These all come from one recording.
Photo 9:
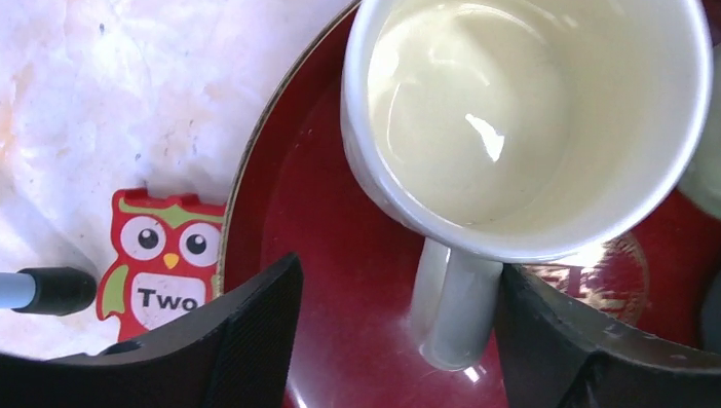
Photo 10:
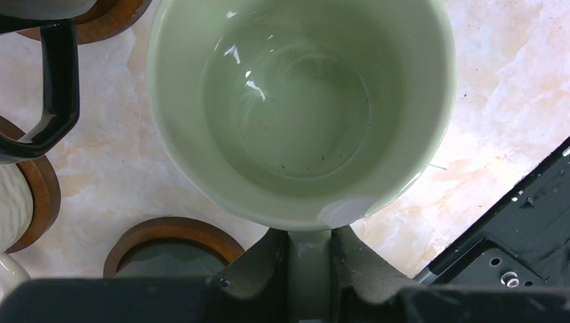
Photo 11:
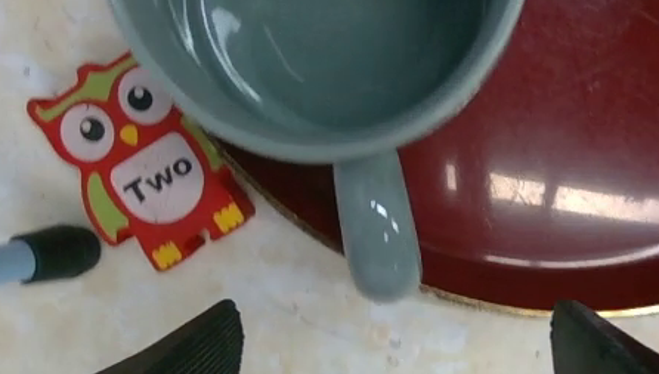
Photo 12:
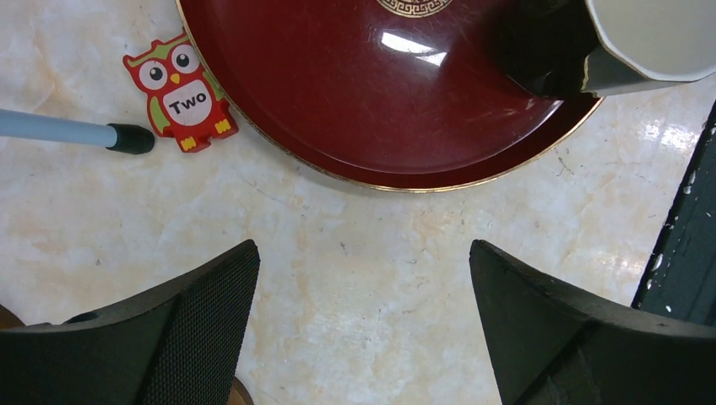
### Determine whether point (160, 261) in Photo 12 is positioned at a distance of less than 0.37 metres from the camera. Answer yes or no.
Yes

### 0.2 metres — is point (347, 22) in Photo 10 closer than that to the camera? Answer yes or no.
Yes

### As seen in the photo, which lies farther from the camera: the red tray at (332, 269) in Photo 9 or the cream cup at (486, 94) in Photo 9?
The red tray

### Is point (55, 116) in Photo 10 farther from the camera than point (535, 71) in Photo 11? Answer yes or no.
No

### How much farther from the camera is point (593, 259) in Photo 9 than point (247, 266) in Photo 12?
0.058 metres

